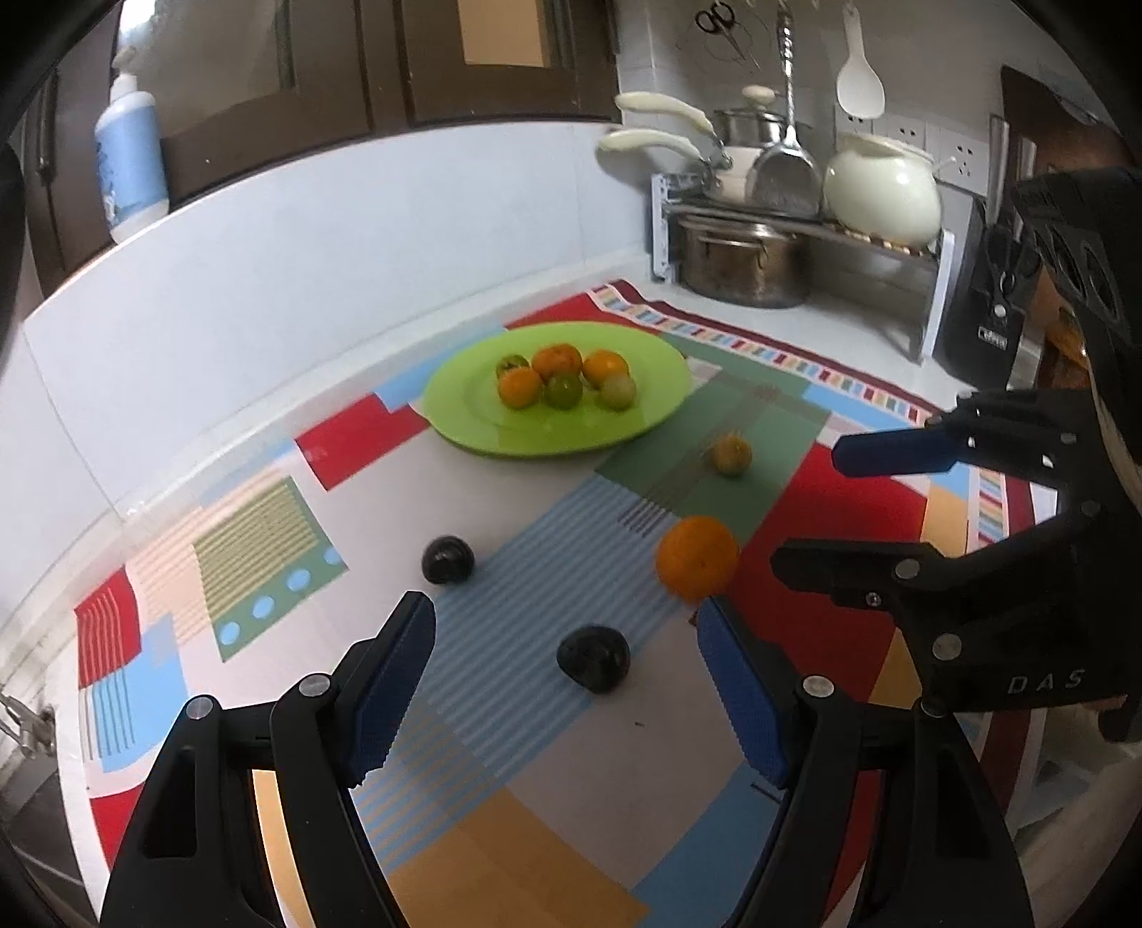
Return the name of the smaller real object: the dark fruit at (446, 562) or the steel pot at (735, 262).
(A) the dark fruit
(B) the steel pot
Answer:
(A)
In the image, should the dark fruit at (446, 562) move up or down to reach the green plate at (462, 404)?
(A) down
(B) up
Answer:
(B)
The dark fruit at (446, 562) stays where it is. Does the steel pot at (735, 262) need to be moved left or right to reach it?
(A) right
(B) left
Answer:
(B)
